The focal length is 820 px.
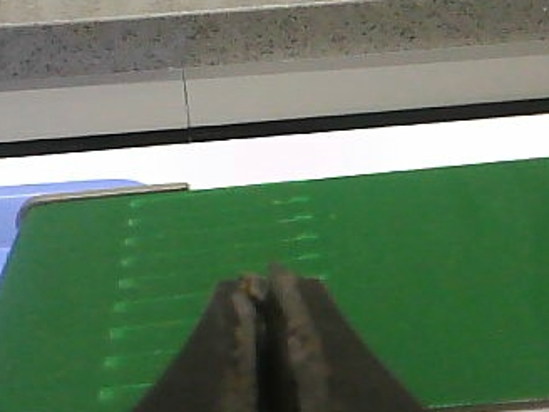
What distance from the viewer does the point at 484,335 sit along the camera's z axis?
0.939 ft

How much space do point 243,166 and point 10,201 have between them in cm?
15.1

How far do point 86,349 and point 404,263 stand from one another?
0.124m

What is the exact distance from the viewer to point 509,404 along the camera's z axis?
0.260 m

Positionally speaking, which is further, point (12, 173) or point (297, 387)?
point (12, 173)

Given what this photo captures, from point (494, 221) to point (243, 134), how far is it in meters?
0.274

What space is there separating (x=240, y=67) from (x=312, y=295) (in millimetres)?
460

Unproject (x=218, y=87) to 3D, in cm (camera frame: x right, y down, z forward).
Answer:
(-3.9, -8.2, 56.6)

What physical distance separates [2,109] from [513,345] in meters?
0.405

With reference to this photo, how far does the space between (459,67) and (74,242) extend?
1.069 feet

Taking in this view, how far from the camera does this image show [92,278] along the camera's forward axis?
331 millimetres

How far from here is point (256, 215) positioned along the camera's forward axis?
1.187 ft

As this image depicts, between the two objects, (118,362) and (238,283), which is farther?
(118,362)

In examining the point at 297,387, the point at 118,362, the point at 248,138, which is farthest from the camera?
the point at 248,138

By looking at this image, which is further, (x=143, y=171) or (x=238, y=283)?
(x=143, y=171)

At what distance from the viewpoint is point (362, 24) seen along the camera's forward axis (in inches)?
21.19

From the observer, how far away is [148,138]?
1.918 ft

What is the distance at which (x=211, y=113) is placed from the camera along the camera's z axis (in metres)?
0.577

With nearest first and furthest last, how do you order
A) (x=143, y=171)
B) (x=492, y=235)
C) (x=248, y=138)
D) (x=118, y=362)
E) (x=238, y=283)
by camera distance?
(x=238, y=283) → (x=118, y=362) → (x=492, y=235) → (x=143, y=171) → (x=248, y=138)

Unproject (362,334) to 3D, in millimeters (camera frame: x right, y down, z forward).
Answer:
(31, 44, 291)

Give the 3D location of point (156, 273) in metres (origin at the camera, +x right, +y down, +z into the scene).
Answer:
(-0.047, 0.027, 0.331)

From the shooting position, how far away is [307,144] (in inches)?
22.06

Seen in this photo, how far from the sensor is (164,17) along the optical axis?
1.732 feet
